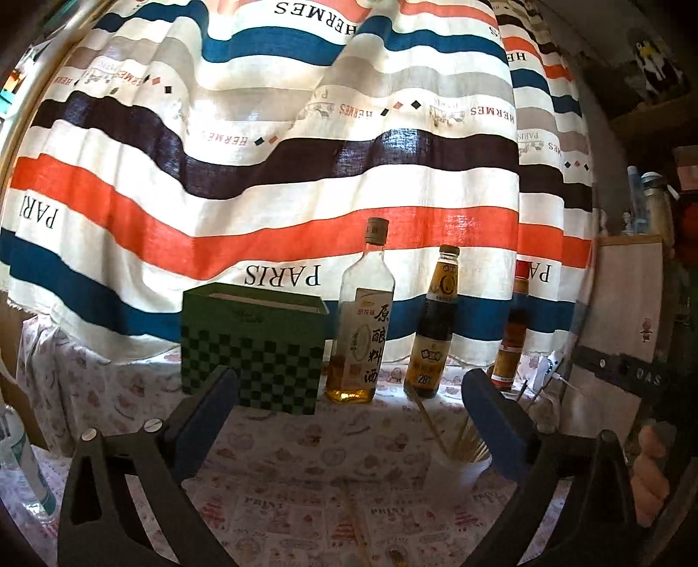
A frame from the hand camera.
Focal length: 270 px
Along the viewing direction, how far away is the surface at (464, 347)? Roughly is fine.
39 centimetres.
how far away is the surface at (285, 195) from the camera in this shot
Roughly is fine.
34 centimetres.
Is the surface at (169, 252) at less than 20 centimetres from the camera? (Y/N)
N.
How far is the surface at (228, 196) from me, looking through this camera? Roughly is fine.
35 centimetres.
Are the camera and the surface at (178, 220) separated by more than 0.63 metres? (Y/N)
N.
